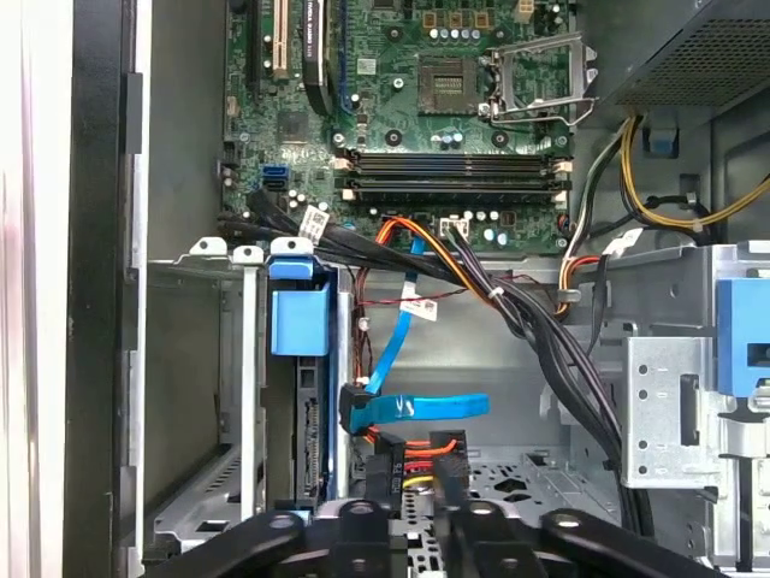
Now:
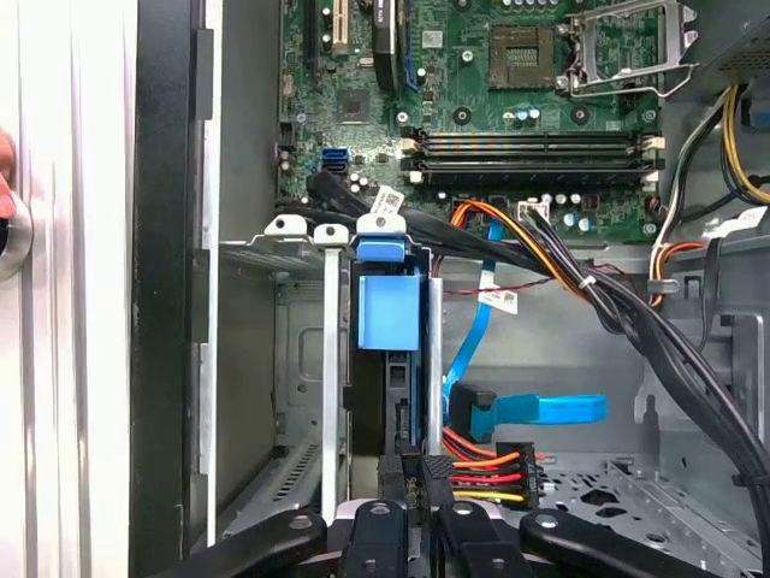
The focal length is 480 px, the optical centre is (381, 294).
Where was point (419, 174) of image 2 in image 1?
[350, 192]
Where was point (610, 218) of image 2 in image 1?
[527, 233]
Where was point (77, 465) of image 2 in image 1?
[27, 466]
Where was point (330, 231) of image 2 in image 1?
[247, 252]
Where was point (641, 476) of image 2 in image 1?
[554, 466]
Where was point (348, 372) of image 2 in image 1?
[264, 375]
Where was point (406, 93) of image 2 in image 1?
[341, 115]
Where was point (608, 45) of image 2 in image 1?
[525, 76]
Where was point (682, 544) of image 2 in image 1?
hidden
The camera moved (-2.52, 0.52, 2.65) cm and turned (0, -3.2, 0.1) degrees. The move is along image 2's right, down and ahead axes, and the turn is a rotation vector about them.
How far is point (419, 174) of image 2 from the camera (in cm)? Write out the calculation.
In image 1: (350, 192)
Lens distortion: small
Corrected for the turn = (350, 192) rotated by (0, 3.2, -0.1) degrees = (377, 192)
Parallax in x = 377 − 419 = -42 px
Pixels from centre = 377 − 381 = -4 px
Depth = (focal length × move right − pixels from centre × move ahead) ÷ parallax = (480 × (-2.52) − (-4) × 2.65) ÷ (-42) = (-1209.6 − (-10.6)) ÷ (-42) = -1199 ÷ (-42) = 28.5 cm
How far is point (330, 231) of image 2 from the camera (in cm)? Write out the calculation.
In image 1: (247, 252)
Lens distortion: small
Corrected for the turn = (247, 252) rotated by (0, 3.2, -0.1) degrees = (275, 253)
Parallax in x = 275 − 330 = -55 px
Pixels from centre = 275 − 381 = -106 px
Depth = (focal length × move right − pixels from centre × move ahead) ÷ parallax = (480 × (-2.52) − (-106) × 2.65) ÷ (-55) = (-1209.6 − (-280.9)) ÷ (-55) = -928.7 ÷ (-55) = 16.9 cm
